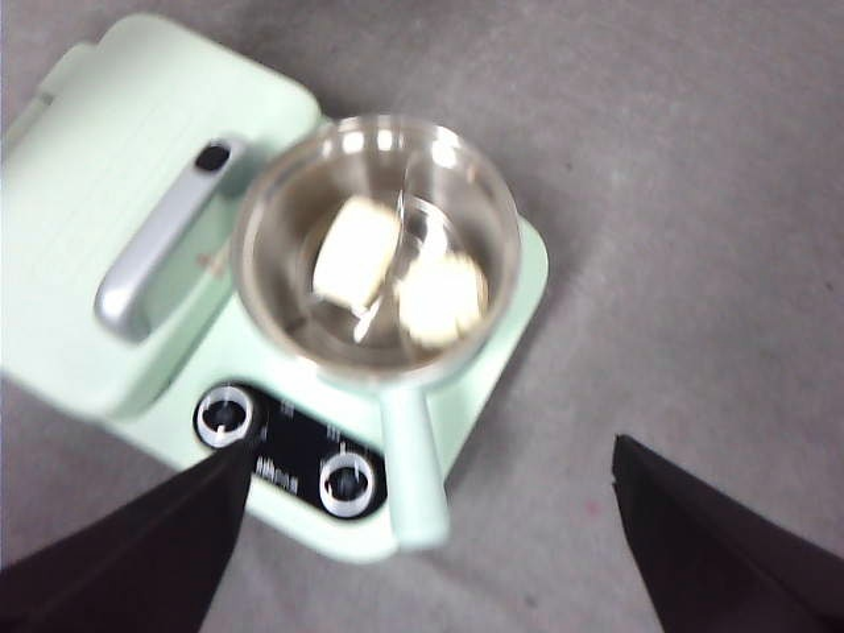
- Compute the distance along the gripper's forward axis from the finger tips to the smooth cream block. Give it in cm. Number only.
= 21.7
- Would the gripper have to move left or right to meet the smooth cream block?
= left
